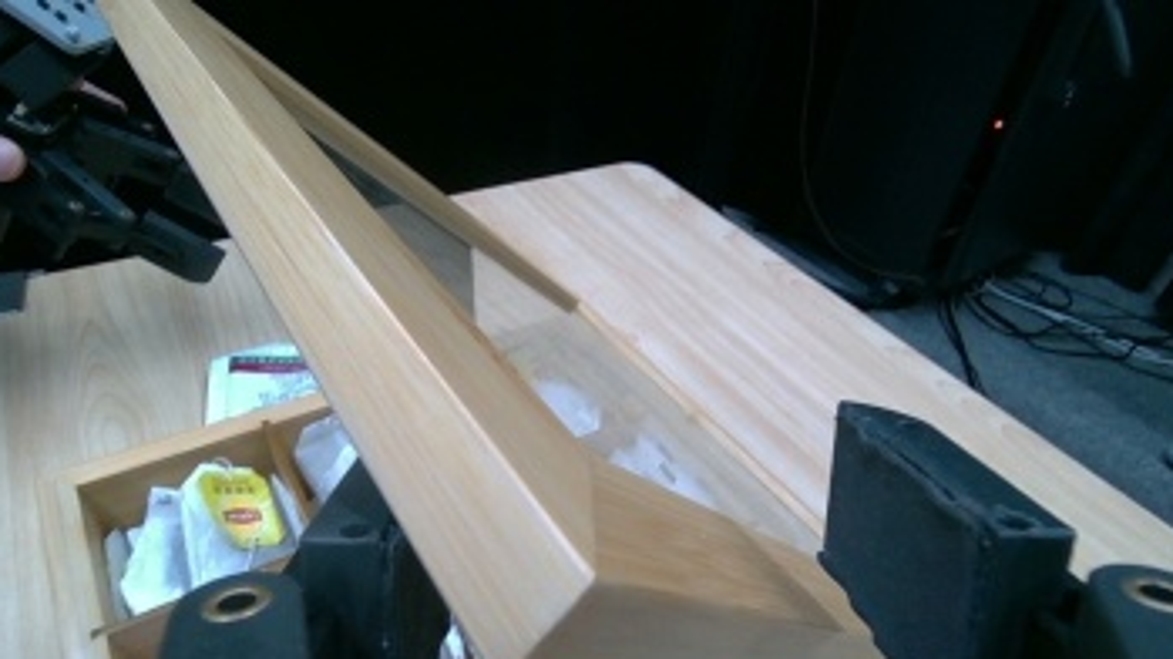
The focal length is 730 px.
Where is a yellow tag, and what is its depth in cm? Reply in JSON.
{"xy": [236, 492], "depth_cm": 27.5}
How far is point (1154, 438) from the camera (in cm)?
145.2
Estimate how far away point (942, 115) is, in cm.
143.2
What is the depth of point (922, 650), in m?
0.078
